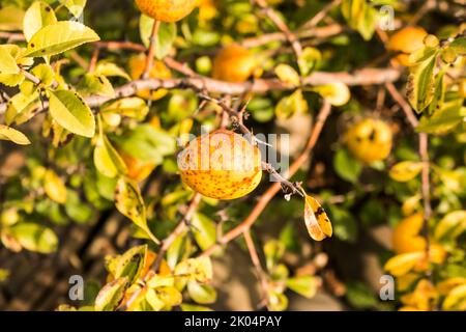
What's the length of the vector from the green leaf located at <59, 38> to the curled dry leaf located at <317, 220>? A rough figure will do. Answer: Approximately 6 inches.
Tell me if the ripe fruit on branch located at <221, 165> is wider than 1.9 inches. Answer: No
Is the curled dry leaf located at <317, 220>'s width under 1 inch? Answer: Yes
